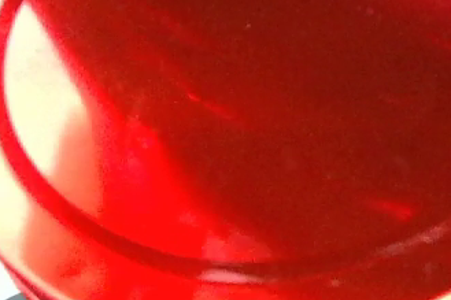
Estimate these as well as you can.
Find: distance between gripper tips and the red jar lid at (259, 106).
Around 9.8 cm, I'd say.

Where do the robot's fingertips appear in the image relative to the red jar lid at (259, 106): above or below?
In the image, the robot's fingertips are below the red jar lid at (259, 106).

